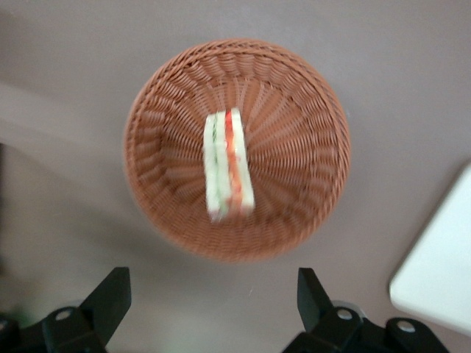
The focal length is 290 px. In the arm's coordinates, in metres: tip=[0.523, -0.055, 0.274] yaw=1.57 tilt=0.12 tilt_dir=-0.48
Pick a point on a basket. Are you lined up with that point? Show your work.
Basket: at (293, 117)
Where the gripper would land: (232, 191)
Error right in the picture ≈ 0.078 m
Error up in the picture ≈ 0.071 m
Picture right, in the arm's axes = (cos(yaw), sin(yaw)) = (cos(1.57), sin(1.57)) = (0.001, 1.000)
Picture up, in the arm's axes = (-sin(yaw), cos(yaw)) = (-1.000, 0.001)
Move = error right × picture right + error up × picture up = 0.078 × (0.001, 1.000) + 0.071 × (-1.000, 0.001) = (-0.071, 0.078) m
New position = tip + move = (0.523, -0.055) + (-0.071, 0.078) = (0.452, 0.023) m
Distance to move = √((-0.071)² + 0.078²) = 0.105 m
Lined up (within 0.02 m)? 0.105 ≥ 0.02, so no
